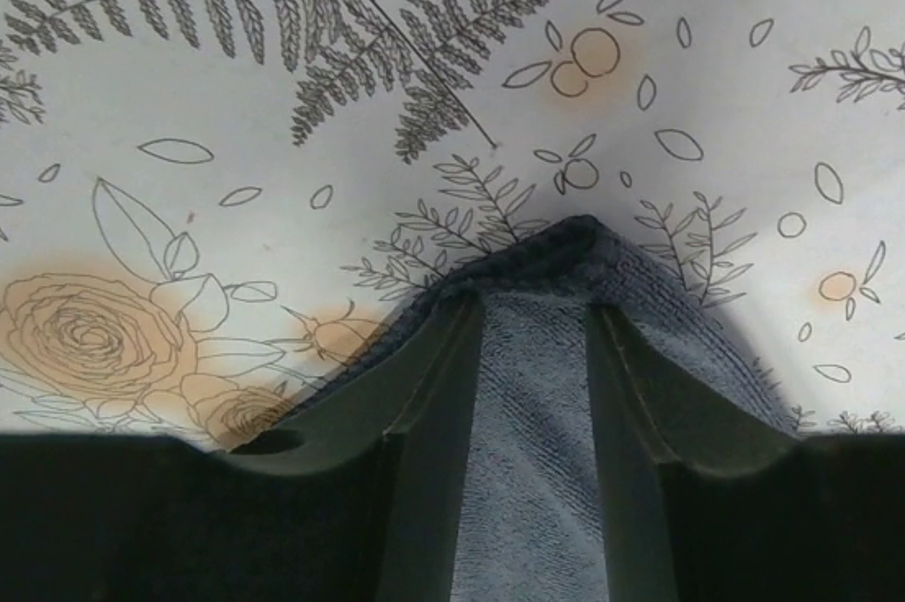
How far are the gripper fingertips from the grey cloth at pixel column 527, row 529, in centimetres? No need to be exact. 8 cm
